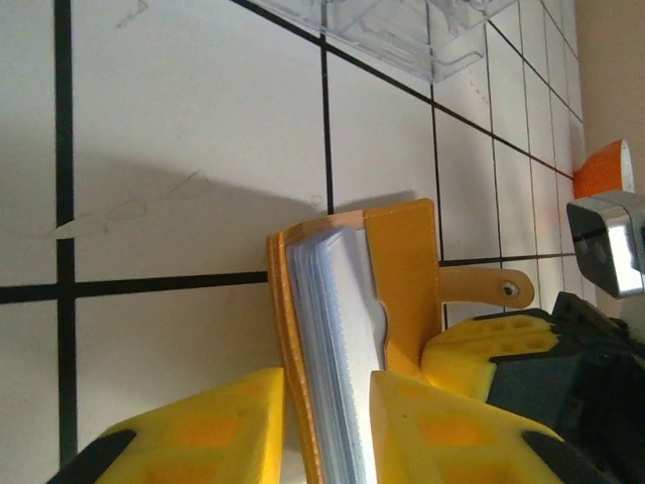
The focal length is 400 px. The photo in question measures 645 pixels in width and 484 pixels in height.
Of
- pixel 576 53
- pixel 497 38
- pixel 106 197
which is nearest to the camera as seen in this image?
pixel 106 197

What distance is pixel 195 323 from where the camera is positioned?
12.2 cm

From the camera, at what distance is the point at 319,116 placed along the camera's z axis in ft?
0.558

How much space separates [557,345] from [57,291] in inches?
7.58

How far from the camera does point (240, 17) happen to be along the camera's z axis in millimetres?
142

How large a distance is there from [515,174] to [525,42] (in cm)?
16.0

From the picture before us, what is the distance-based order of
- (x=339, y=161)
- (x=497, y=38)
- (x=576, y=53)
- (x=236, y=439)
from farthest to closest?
1. (x=576, y=53)
2. (x=497, y=38)
3. (x=339, y=161)
4. (x=236, y=439)

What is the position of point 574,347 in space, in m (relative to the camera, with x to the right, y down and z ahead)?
(0.112, 0.045, 0.174)

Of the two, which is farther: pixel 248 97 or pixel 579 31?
pixel 579 31

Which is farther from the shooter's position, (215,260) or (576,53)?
(576,53)

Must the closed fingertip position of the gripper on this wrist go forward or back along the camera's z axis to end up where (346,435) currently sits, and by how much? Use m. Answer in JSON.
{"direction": "forward", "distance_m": 0.020}

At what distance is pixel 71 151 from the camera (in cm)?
10.0

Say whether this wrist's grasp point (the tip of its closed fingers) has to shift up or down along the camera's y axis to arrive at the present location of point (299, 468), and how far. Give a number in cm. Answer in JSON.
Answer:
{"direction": "down", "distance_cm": 5.0}

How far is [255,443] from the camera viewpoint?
0.204ft

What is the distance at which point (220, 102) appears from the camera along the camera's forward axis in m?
0.134

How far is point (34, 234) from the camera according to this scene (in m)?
0.094

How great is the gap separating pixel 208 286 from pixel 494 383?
0.133 m

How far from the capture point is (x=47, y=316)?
0.311 ft

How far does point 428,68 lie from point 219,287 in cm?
19.3

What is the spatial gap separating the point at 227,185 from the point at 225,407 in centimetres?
8.1

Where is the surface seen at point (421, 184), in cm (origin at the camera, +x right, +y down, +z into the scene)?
(5.8, -3.5, 23.0)

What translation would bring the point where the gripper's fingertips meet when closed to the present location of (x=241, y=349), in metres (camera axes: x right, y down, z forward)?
(-0.028, 0.001, 0.040)

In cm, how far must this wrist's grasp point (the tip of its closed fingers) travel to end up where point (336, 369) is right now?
1.9

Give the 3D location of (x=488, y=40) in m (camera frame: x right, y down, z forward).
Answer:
(0.138, -0.168, 0.326)

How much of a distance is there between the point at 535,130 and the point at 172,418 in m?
0.451

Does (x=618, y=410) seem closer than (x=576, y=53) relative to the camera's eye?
Yes

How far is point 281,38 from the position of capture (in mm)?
157
